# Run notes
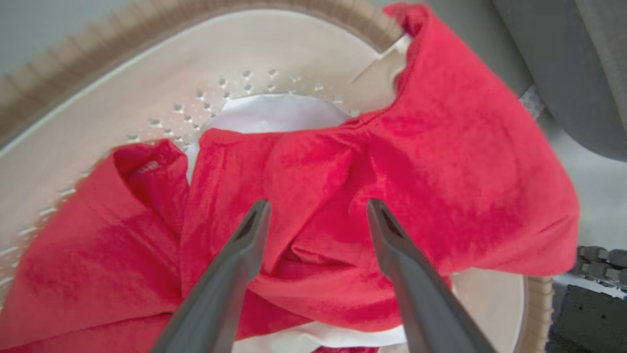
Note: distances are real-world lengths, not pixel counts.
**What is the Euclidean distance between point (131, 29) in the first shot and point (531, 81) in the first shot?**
approximately 15.0in

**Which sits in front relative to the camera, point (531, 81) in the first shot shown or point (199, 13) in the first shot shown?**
point (199, 13) in the first shot shown

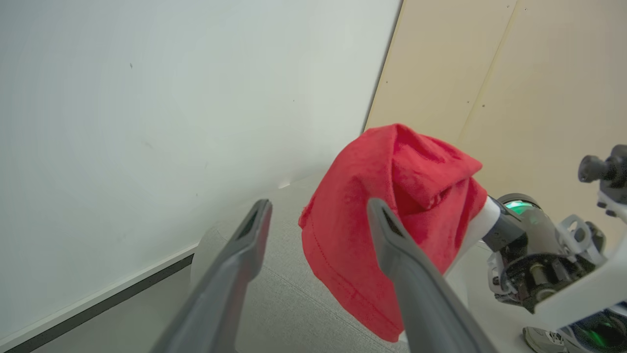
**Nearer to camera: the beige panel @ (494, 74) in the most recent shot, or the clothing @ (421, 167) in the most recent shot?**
the clothing

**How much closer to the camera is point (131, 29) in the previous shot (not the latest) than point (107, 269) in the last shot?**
19.2in

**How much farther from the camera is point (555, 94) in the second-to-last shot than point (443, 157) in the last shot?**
3.5in

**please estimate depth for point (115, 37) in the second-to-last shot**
approximately 3.1in

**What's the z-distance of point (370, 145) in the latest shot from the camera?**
approximately 6.3in

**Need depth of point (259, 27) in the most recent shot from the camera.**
approximately 26.1in

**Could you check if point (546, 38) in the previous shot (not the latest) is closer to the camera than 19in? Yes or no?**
yes

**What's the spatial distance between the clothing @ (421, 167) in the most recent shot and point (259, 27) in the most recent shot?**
approximately 28.0in

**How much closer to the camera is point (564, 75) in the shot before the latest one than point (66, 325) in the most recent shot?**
11.6in

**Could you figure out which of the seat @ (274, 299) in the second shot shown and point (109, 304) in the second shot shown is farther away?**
point (109, 304) in the second shot shown

